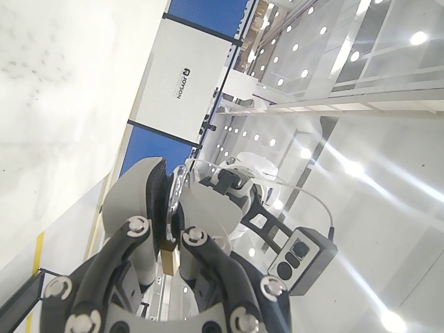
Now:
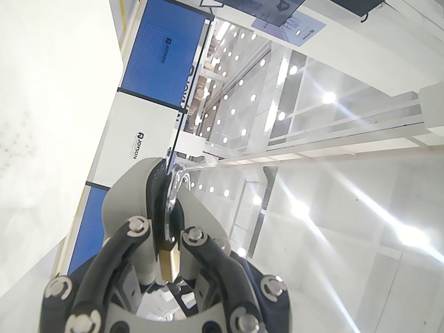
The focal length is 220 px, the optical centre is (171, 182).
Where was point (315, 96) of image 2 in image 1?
[401, 35]
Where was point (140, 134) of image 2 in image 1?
[186, 70]
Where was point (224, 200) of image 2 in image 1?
[269, 150]
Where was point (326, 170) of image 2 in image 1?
[396, 127]
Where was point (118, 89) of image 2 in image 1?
[164, 15]
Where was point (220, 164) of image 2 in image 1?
[271, 110]
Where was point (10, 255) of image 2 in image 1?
[52, 191]
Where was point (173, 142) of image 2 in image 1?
[221, 82]
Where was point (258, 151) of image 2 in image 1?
[318, 98]
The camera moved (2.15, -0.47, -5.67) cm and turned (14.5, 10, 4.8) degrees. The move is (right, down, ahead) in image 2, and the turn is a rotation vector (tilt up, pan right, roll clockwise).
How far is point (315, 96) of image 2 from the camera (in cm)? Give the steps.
In image 1: (401, 35)
Lens distortion: too large to triangulate
Depth ≈ 593.3 cm
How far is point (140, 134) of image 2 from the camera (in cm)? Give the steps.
In image 1: (186, 70)
Lens distortion: small
Without the rotation = (186, 70) rotated by (-14.5, -10, -4.8) degrees = (141, 134)
Shift in x = 141 − 140 = 1 px, too small to triangulate
Depth ≈ 332.9 cm
